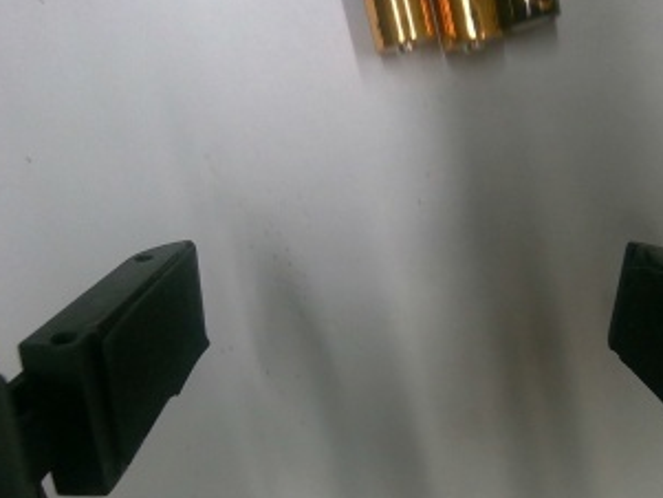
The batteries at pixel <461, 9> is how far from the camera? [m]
Approx. 0.105 metres.

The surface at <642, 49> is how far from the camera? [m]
Approx. 0.117 metres.

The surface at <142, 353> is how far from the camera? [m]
Approx. 0.077 metres.

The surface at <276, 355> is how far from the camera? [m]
Approx. 0.131 metres.

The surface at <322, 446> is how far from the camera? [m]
Approx. 0.135 metres.

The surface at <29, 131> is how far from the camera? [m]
Approx. 0.122 metres.

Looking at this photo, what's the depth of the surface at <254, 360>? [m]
Approx. 0.131 metres.

